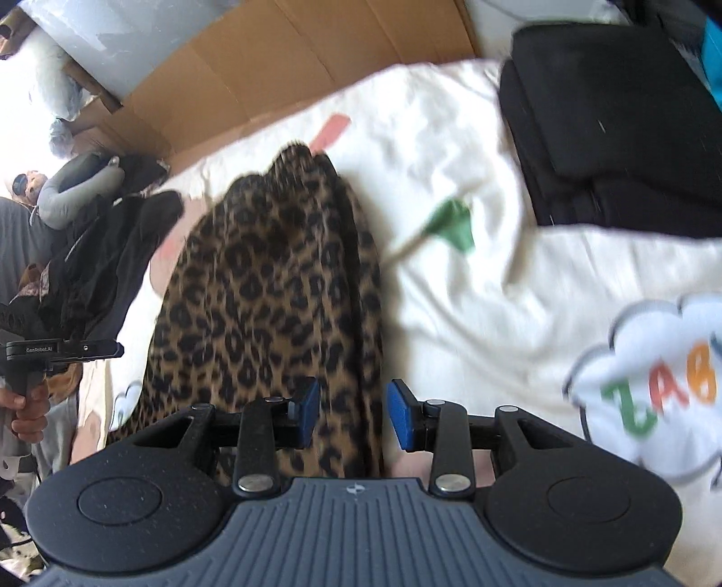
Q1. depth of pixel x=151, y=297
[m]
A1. about 0.436 m

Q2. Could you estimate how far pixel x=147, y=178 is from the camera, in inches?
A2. about 26.2 in

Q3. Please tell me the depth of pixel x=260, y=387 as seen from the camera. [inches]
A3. about 10.4 in

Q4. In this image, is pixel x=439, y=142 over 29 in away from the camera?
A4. nope

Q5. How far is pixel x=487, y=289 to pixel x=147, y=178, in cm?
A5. about 81.7 cm

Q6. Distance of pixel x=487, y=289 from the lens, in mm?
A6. about 221 mm

